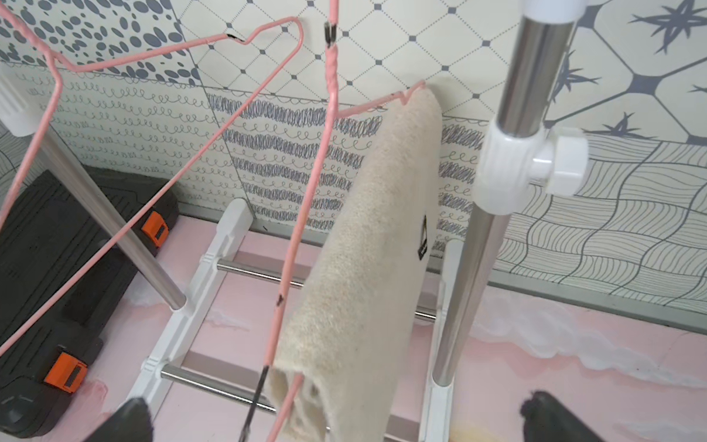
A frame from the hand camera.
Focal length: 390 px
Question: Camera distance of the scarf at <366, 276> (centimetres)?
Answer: The scarf at <366, 276> appears at a camera distance of 27.6cm.

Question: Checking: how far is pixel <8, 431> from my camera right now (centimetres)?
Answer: The distance from the camera to pixel <8, 431> is 47.5cm.

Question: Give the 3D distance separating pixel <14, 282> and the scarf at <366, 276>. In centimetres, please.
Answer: Between pixel <14, 282> and the scarf at <366, 276>, the distance is 59.8cm.

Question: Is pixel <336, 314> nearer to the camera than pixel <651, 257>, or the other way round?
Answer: Of pixel <651, 257> and pixel <336, 314>, nearest the camera position is pixel <336, 314>.

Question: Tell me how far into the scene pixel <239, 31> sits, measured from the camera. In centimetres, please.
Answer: Looking through the camera, pixel <239, 31> is about 43.0cm away.

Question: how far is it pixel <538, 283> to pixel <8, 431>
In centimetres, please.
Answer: A straight line from pixel <538, 283> to pixel <8, 431> would be 73.5cm long.

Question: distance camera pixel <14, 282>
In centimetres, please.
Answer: In camera coordinates, pixel <14, 282> has a depth of 57.0cm.

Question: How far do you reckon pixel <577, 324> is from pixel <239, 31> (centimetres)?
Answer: The 3D distance between pixel <577, 324> and pixel <239, 31> comes to 57.0cm.

